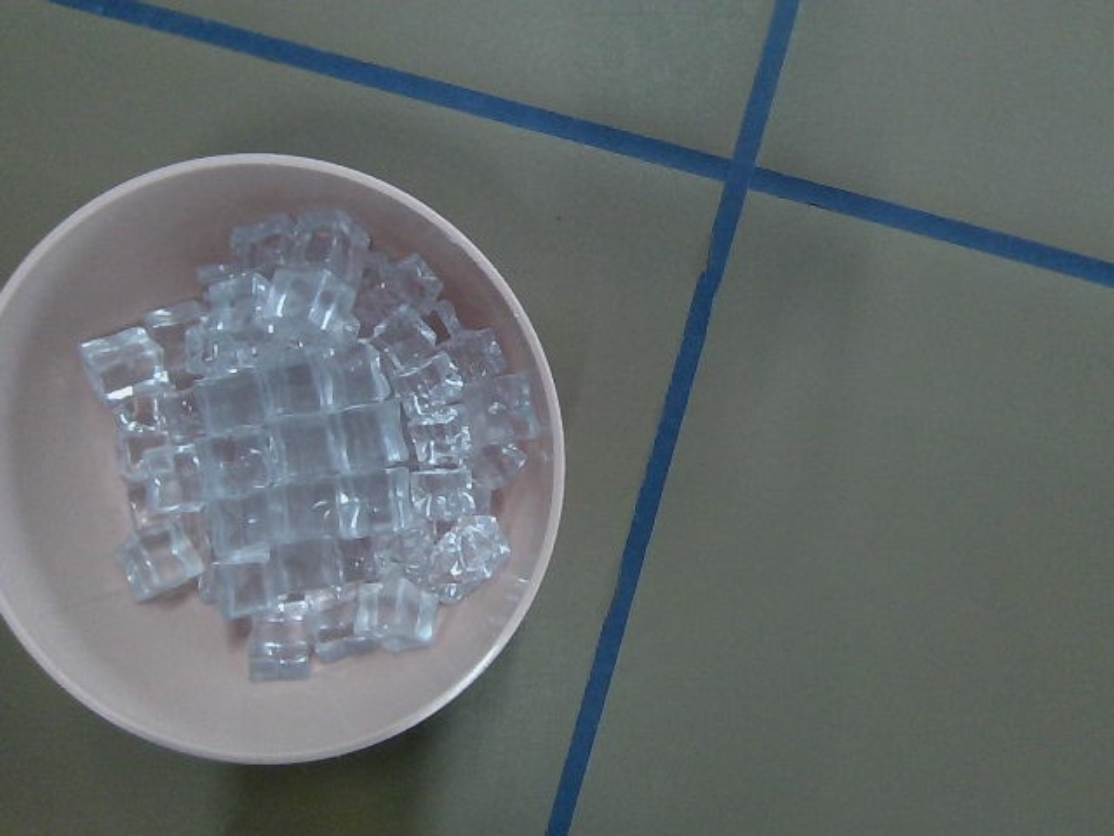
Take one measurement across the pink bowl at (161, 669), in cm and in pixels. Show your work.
Real size ≈ 20.0 cm
Edge pixels: (281, 157), (281, 761)
Size in pixels = 761 - 157 = 604 px
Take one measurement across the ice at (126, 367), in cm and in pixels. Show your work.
Real size ≈ 2.2 cm
Edge pixels: (112, 334), (135, 387)
Size in pixels = √((135 - 112)² + (387 - 334)²) = 58 px
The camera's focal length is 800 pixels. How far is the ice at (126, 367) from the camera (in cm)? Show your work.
Distance from the camera = focal length · real size / size in pixels = 800 · 2.2 / 58 = 30.3 cm
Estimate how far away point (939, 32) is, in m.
0.349
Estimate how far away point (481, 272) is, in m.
0.263
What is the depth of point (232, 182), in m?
0.271
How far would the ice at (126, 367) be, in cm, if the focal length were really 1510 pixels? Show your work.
Distance from the camera = focal length · real size / size in pixels = 1510 · 2.2 / 58 = 57.3 cm
